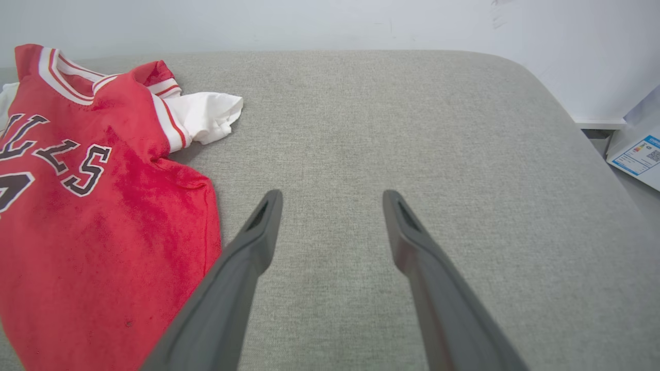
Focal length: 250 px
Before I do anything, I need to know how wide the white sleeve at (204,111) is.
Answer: 6.2 centimeters
